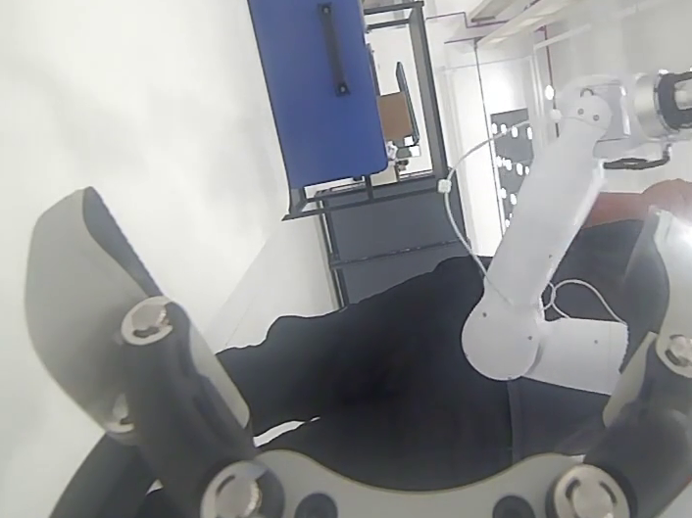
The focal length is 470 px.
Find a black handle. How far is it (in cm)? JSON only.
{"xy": [323, 9], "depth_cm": 68.9}
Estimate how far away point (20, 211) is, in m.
0.164
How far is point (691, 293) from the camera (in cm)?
9.6
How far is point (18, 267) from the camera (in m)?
0.157
